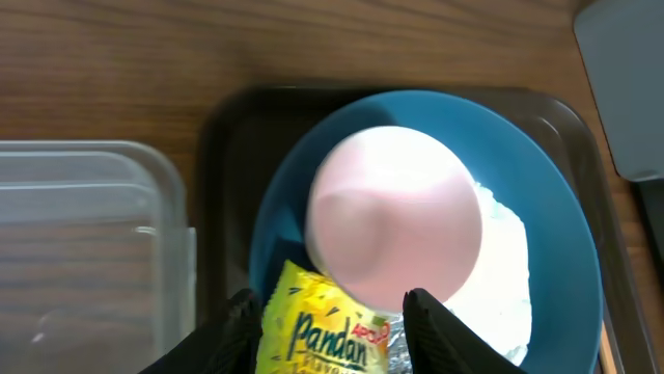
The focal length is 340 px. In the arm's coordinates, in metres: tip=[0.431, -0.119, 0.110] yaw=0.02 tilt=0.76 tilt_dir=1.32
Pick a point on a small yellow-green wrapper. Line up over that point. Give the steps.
Small yellow-green wrapper: at (315, 338)
Where the gripper would land: (294, 295)
Gap right in the picture ≈ 0.011 m
Gap up in the picture ≈ -0.019 m
Picture right, in the arm's axes = (cos(yaw), sin(yaw)) = (cos(0.02), sin(0.02)) = (1.000, 0.020)
Picture up, in the arm's axes = (-sin(yaw), cos(yaw)) = (-0.020, 1.000)
Move = gap right · picture right + gap up · picture up = 0.011 · (1.000, 0.020) + (-0.019) · (-0.020, 1.000) = (0.011, -0.019) m
New position = tip + move = (0.431, -0.119) + (0.011, -0.019) = (0.442, -0.138) m
Distance to move = √(0.011² + (-0.019)²) = 0.022 m
Lined up before the move (within 0.02 m)? 0.022 ≥ 0.02, so no
